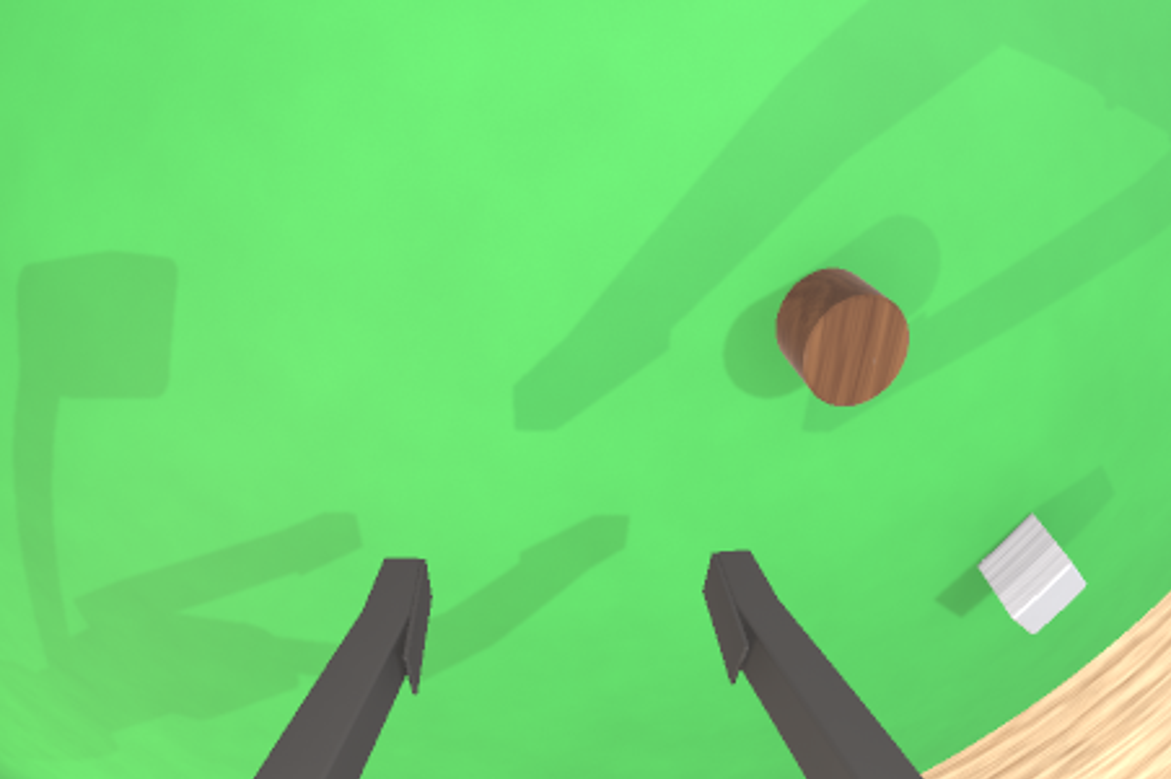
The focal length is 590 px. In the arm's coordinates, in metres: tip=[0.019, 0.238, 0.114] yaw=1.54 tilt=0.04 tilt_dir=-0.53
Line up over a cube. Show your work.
Cube: at (1032, 575)
Going straight down, the gripper lands at: (565, 486)
Offset right in the image ~ 0.194 m
Offset up in the image ~ -0.039 m
Image right, in the arm's axes = (cos(yaw), sin(yaw)) = (cos(1.54), sin(1.54)) = (0.031, 1.000)
Image up, in the arm's axes = (-sin(yaw), cos(yaw)) = (-1.000, 0.031)
Move = offset right * image right + offset up * image up = 0.194 * (0.031, 1.000) + (-0.039) * (-1.000, 0.031) = (0.045, 0.193) m
New position = tip + move = (0.019, 0.238) + (0.045, 0.193) = (0.064, 0.431) m
Distance to move = sqrt(0.045**2 + 0.193**2) = 0.198 m
Lined up before the move (within 0.02 m)? 0.198 >= 0.02, so no
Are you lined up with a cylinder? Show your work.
Cylinder: at (843, 337)
Going straight down, the gripper lands at: (565, 486)
Offset right in the image ~ 0.065 m
Offset up in the image ~ 0.059 m
Image right, in the arm's axes = (cos(yaw), sin(yaw)) = (cos(1.54), sin(1.54)) = (0.031, 1.000)
Image up, in the arm's axes = (-sin(yaw), cos(yaw)) = (-1.000, 0.031)
Move = offset right * image right + offset up * image up = 0.065 * (0.031, 1.000) + 0.059 * (-1.000, 0.031) = (-0.057, 0.067) m
New position = tip + move = (0.019, 0.238) + (-0.057, 0.067) = (-0.038, 0.305) m
Distance to move = sqrt((-0.057)**2 + 0.067**2) = 0.088 m
Lined up (within 0.02 m)? 0.088 >= 0.02, so no
